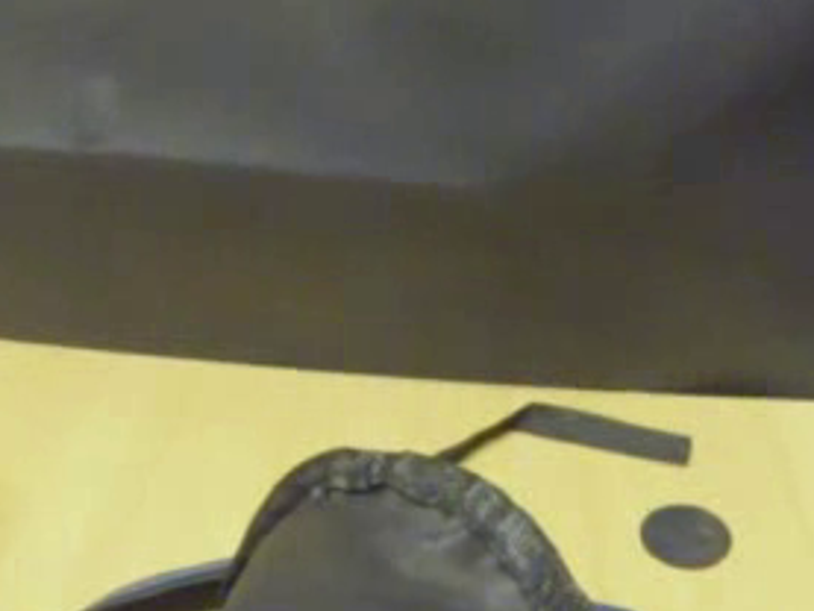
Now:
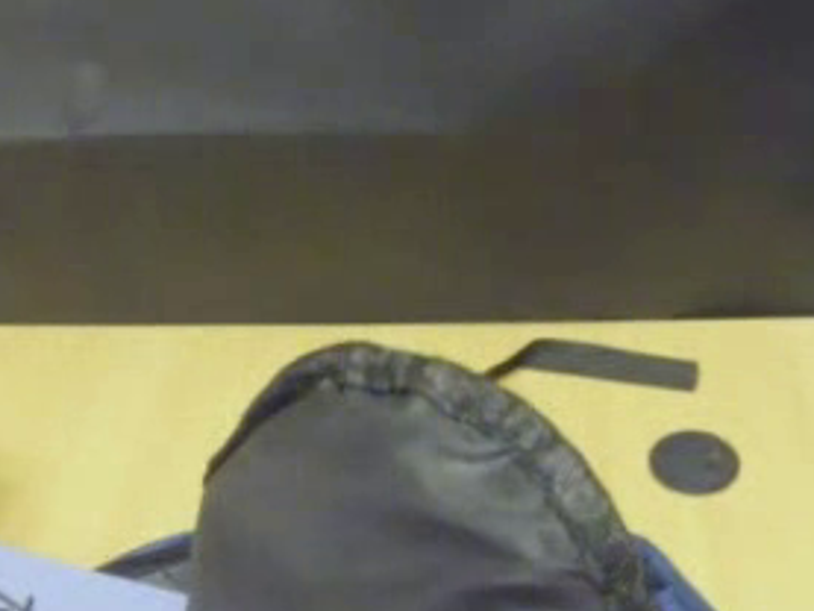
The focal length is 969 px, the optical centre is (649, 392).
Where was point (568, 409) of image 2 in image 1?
[558, 481]
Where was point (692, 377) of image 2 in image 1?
[685, 452]
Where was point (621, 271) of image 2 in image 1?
[624, 341]
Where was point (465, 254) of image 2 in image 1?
[467, 311]
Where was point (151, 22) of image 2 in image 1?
[176, 43]
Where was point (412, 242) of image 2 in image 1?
[414, 293]
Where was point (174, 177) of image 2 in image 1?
[179, 205]
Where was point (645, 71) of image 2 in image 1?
[671, 141]
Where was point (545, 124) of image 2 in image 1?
[564, 186]
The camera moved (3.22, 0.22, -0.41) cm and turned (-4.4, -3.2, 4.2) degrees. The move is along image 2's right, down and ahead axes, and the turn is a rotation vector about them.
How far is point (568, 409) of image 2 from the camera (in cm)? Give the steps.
Match in image 1: (558, 481)
Lens distortion: too large to triangulate
Depth ≈ 63.9 cm
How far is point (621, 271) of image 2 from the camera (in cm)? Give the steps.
Match in image 1: (624, 341)
Lens distortion: too large to triangulate
Depth ≈ 66.1 cm
